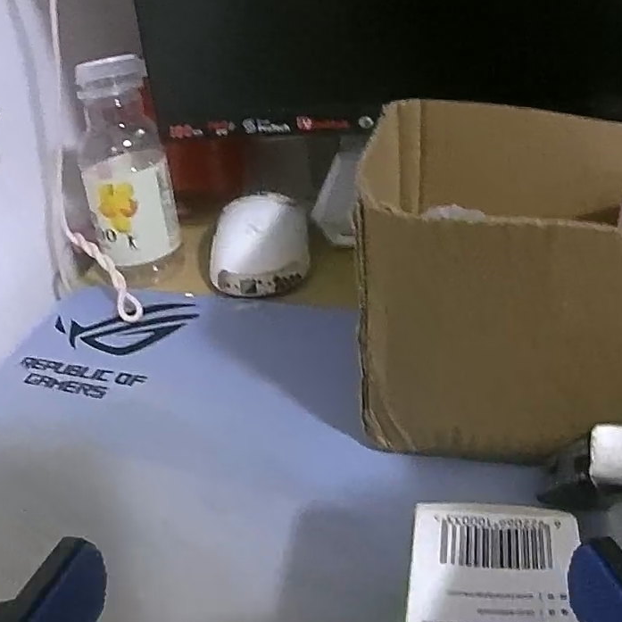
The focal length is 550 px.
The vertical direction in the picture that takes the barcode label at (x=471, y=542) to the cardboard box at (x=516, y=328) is up.
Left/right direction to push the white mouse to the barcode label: right.
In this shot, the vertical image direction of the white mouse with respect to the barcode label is up.
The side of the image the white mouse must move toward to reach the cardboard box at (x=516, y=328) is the right.
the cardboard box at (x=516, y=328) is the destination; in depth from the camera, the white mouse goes closer
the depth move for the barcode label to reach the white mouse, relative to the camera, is farther
